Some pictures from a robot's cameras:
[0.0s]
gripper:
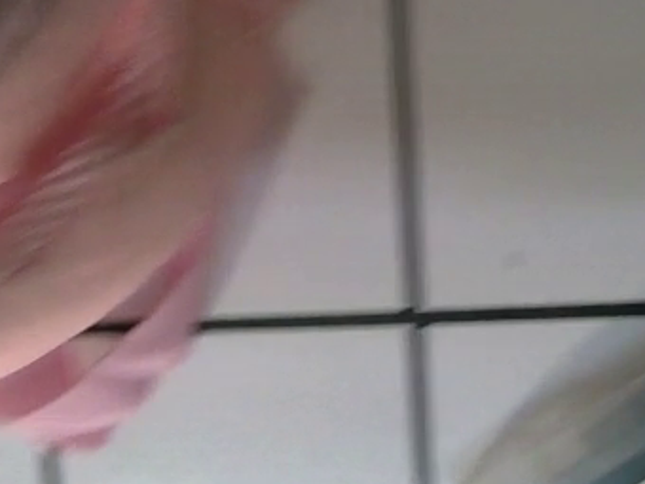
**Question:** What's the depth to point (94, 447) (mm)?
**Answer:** 196 mm

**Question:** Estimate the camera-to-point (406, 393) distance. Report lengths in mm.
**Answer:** 190 mm

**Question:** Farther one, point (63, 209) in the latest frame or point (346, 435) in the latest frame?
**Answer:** Point (346, 435) in the latest frame

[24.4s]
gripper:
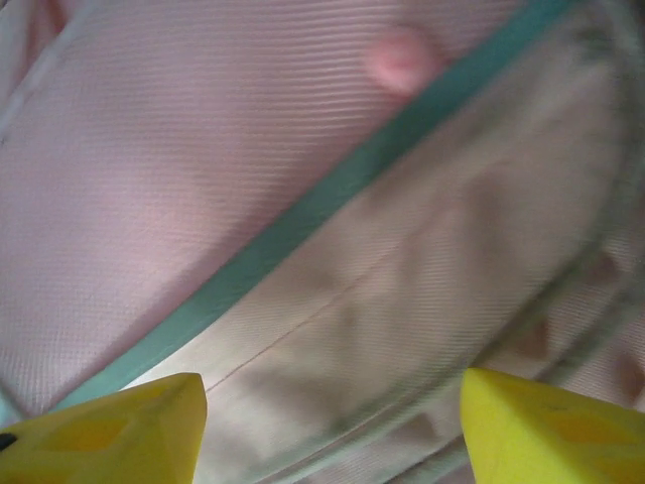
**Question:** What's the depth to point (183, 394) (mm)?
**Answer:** 82 mm

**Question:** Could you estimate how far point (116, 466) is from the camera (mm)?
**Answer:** 58 mm

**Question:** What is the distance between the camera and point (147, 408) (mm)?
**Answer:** 73 mm

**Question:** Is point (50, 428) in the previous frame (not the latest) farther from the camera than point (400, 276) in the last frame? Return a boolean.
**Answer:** True

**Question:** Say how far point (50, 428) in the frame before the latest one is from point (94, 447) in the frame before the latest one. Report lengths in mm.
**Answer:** 17 mm

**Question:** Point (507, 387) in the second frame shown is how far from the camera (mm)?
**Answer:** 78 mm

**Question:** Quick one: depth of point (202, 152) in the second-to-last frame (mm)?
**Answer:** 140 mm

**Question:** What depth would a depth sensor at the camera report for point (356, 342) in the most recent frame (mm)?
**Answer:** 113 mm

